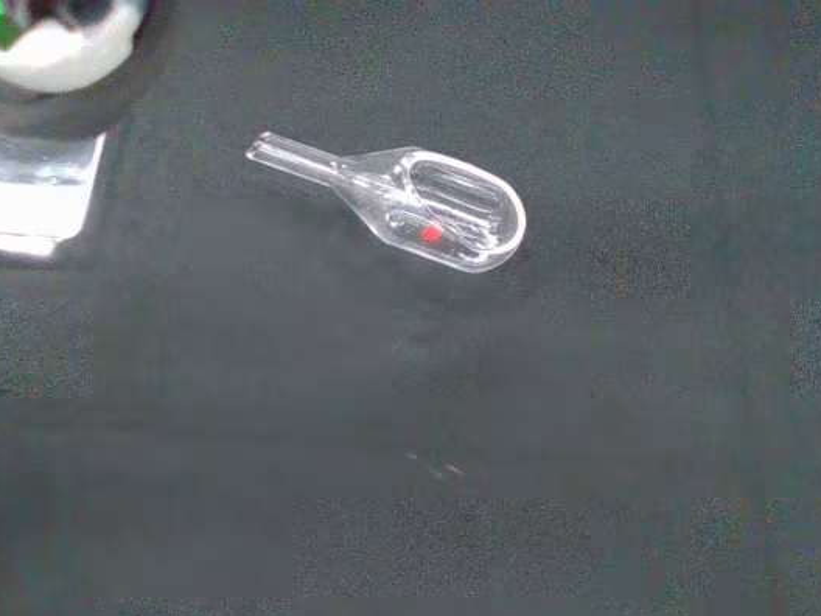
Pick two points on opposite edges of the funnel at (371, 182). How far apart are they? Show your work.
True span ≈ 10.8 cm
Opposite edges: (258, 140), (522, 239)
Span in the image = sqrt((522 - 258)^2 + (239 - 140)^2) = 282 px
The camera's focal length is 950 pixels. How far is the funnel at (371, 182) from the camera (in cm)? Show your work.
Depth = focal length * true span / span in the image = 950 * 10.8 / 282 = 36.4 cm
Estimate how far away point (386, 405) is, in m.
0.318
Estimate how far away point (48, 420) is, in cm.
31.1
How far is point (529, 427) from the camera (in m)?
0.316
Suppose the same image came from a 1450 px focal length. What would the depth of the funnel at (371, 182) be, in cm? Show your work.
Depth = focal length * true span / span in the image = 1450 * 10.8 / 282 = 55.5 cm
